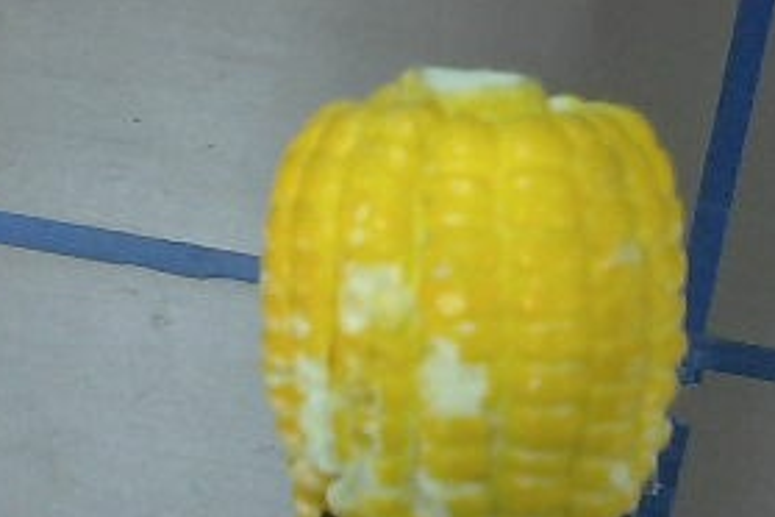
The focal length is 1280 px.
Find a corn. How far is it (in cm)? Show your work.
Position in the image: (470, 234)
Endpoints: (279, 429), (668, 429)
Size in the image = 668 - 279 = 389 px
True size: about 4.5 cm
Depth = focal length * true size / size in the image = 1280 * 4.5 / 389 = 14.8 cm
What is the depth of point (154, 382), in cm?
38.1
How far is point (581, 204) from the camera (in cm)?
14.1
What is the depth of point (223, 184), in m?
0.371
